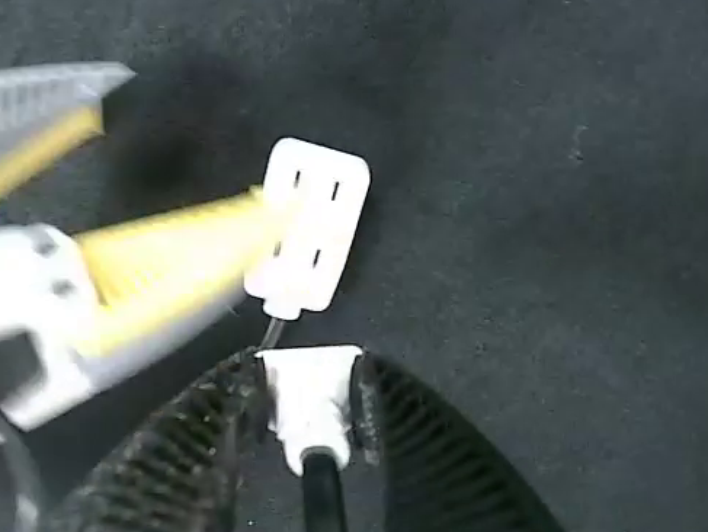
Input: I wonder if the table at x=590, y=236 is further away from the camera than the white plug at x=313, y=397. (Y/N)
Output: Y
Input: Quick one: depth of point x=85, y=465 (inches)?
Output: 10.0 inches
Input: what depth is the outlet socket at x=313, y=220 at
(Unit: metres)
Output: 0.200 metres
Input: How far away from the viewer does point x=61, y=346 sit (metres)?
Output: 0.132 metres
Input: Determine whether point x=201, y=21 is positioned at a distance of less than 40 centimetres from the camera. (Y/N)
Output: Y
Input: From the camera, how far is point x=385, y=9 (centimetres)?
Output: 19.8 centimetres
